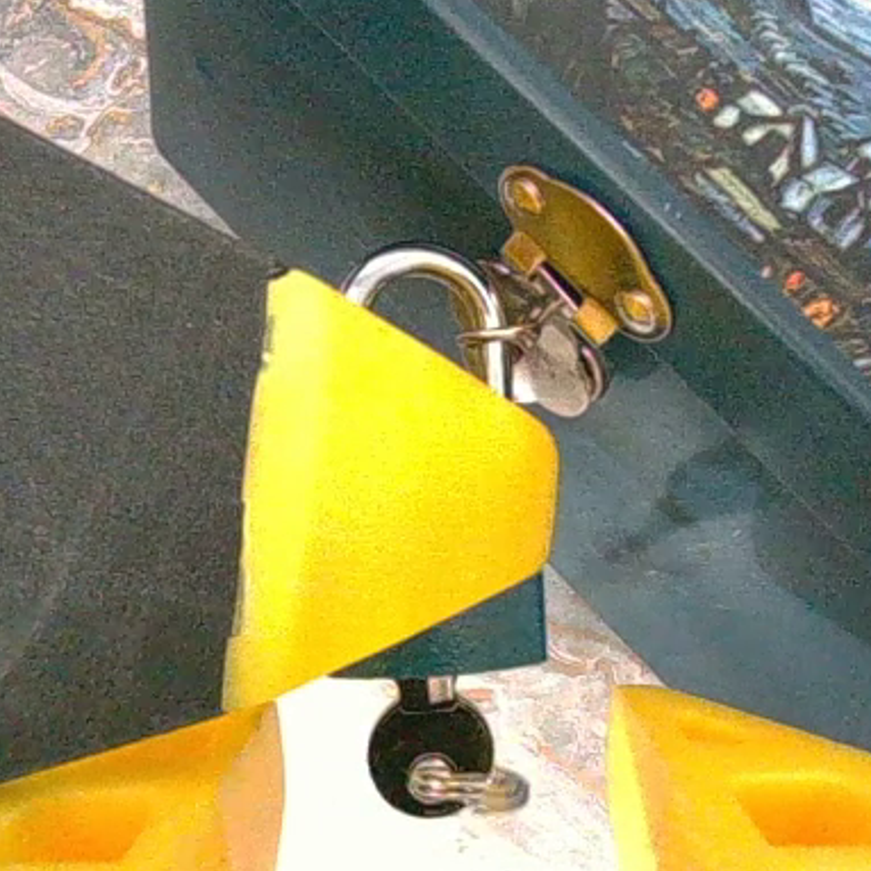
the small metal hasp near (583, 262) offset from gripper (L/R) = right 1.5 centimetres
Image-frame vertical shift to point the fingers at the small metal hasp near (583, 262) = up
the small metal hasp near (583, 262) distance to camera = 9.6 centimetres
